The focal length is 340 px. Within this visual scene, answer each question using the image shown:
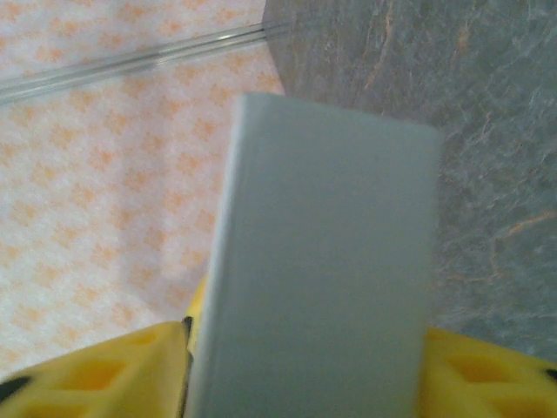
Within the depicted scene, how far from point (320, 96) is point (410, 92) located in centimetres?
26.5

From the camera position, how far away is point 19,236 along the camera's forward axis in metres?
0.738

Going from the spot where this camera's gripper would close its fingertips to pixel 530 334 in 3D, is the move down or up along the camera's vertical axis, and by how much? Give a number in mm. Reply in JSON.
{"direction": "down", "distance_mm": 94}

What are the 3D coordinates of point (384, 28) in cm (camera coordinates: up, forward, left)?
(20.9, 39.7, -12.0)

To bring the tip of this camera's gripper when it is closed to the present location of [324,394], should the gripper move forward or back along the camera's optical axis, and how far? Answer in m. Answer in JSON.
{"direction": "back", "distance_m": 0.027}

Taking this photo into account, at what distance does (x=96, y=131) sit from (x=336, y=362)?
0.859 m

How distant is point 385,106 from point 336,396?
0.438m

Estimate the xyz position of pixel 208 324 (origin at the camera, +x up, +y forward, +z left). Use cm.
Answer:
(-2.3, 6.5, 1.4)

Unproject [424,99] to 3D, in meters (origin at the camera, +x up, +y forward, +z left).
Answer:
(0.118, 0.374, -0.157)

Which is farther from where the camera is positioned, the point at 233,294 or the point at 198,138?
the point at 198,138

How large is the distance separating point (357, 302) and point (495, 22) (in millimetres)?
301

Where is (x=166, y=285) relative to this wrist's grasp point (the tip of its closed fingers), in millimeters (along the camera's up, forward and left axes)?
(-149, 697, 269)

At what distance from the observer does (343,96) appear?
1.808 feet

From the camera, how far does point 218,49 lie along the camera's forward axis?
2.705 ft

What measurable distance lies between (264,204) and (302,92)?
0.698 m

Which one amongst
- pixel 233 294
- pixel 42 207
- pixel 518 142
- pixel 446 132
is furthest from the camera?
pixel 42 207

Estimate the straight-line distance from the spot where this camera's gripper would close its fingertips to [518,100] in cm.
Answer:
28.6

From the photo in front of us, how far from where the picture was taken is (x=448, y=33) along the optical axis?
313 mm

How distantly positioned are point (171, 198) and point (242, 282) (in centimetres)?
77.9

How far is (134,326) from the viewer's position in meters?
0.773

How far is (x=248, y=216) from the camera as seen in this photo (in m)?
0.066

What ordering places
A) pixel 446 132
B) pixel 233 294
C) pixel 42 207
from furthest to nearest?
pixel 42 207, pixel 446 132, pixel 233 294

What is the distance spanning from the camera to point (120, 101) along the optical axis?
0.789 meters

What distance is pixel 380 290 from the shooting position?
0.224ft

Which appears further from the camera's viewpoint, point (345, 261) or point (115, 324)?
point (115, 324)

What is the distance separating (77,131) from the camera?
769 mm

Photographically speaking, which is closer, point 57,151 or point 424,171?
point 424,171
